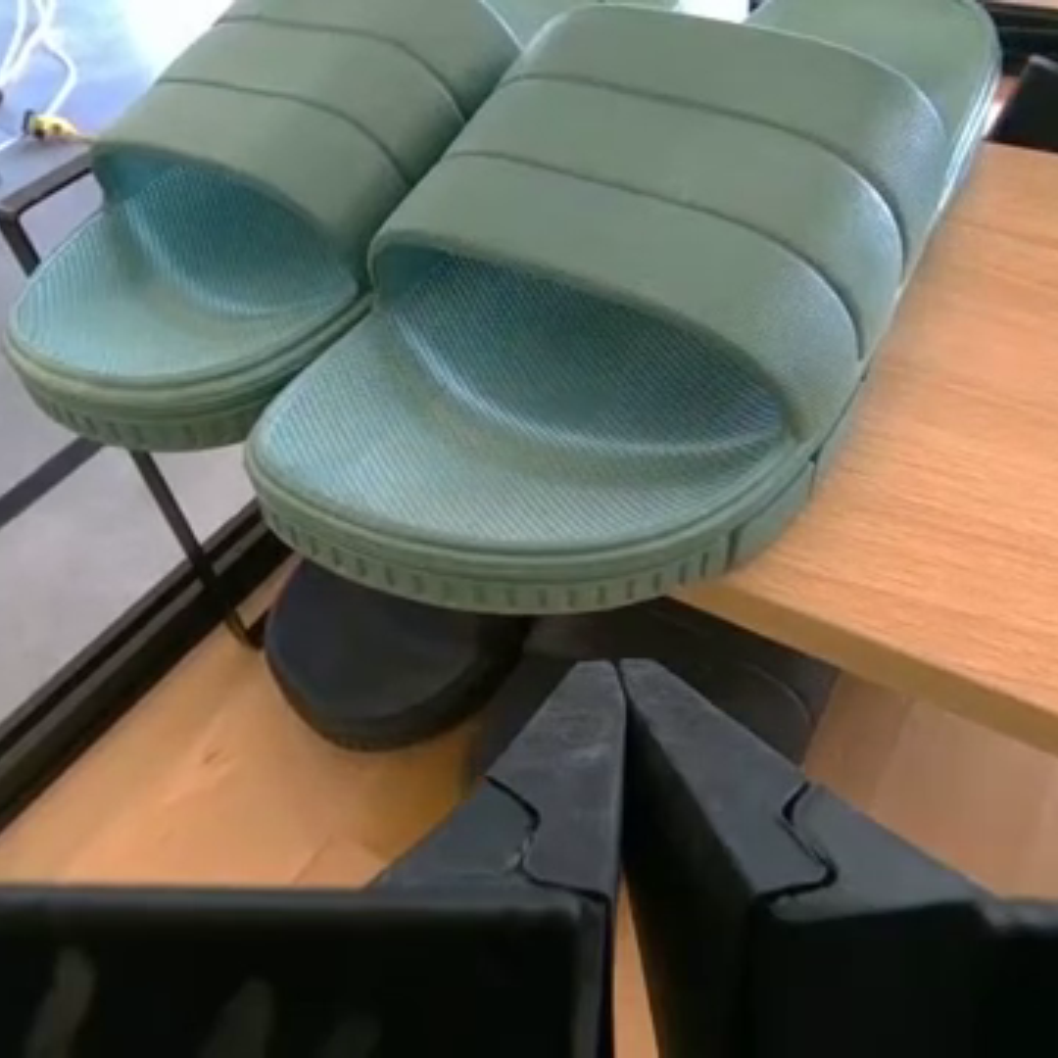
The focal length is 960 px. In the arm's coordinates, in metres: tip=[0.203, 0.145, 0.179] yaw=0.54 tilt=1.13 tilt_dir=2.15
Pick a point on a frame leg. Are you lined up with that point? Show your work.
Frame leg: at (245, 633)
Where the gripper would land if lowered straight down: (625, 900)
Offset right in the image ≈ -0.136 m
Offset up in the image ≈ 0.168 m
Image right, in the arm's axes = (cos(yaw), sin(yaw)) = (cos(0.54), sin(0.54)) = (0.858, 0.514)
Image up, in the arm's axes = (-sin(yaw), cos(yaw)) = (-0.514, 0.858)
Move = offset right * image right + offset up * image up = -0.136 * (0.858, 0.514) + 0.168 * (-0.514, 0.858) = (-0.203, 0.074) m
Target = tip + move = (0.203, 0.145) + (-0.203, 0.074) = (0.000, 0.219) m
Length of the move = sqrt((-0.203)^2 + 0.074^2) = 0.216 m
Lined up (within 0.02 m)? 0.216 >= 0.02, so no
